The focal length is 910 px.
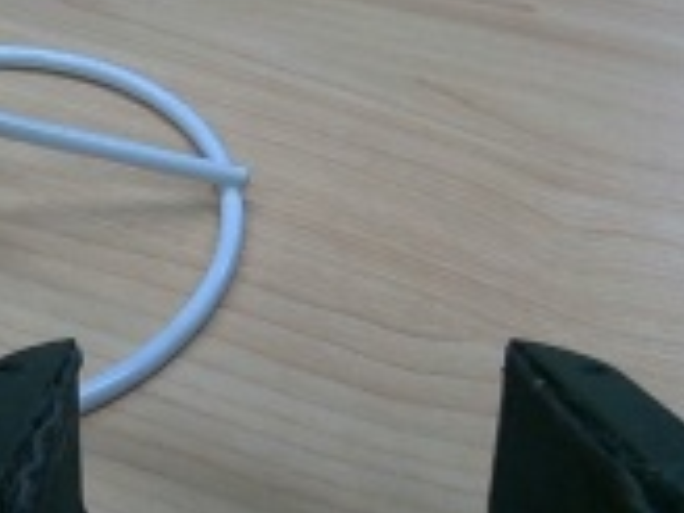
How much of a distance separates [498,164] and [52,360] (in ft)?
0.57

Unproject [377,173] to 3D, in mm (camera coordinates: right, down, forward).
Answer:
(8, -21, 238)

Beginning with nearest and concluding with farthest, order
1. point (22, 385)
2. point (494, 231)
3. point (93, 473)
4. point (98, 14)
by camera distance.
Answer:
1. point (22, 385)
2. point (93, 473)
3. point (494, 231)
4. point (98, 14)

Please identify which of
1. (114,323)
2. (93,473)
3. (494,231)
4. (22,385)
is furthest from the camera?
(494,231)

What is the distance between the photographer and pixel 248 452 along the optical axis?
170mm

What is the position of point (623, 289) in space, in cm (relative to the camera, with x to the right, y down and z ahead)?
(6.3, 0.8, 21.8)

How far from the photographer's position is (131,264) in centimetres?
20.2

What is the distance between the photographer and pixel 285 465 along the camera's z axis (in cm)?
16.9

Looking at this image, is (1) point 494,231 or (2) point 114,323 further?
(1) point 494,231

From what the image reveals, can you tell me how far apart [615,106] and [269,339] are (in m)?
0.14

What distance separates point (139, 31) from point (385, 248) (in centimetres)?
11.3

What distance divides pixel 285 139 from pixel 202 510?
0.373ft

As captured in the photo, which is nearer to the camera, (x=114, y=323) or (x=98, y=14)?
(x=114, y=323)

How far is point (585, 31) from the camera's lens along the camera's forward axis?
0.993 ft

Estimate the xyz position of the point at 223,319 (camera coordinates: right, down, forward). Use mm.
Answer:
(-26, 14, 194)

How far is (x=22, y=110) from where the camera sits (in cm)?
23.9

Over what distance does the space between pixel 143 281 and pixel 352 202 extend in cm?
5.8

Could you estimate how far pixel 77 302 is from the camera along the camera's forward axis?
192 millimetres

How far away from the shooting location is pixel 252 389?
0.595 feet

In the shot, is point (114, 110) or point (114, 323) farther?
point (114, 110)

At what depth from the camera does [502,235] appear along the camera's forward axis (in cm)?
22.6

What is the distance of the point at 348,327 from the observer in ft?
0.65

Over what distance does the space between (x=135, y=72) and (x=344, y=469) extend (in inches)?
5.56
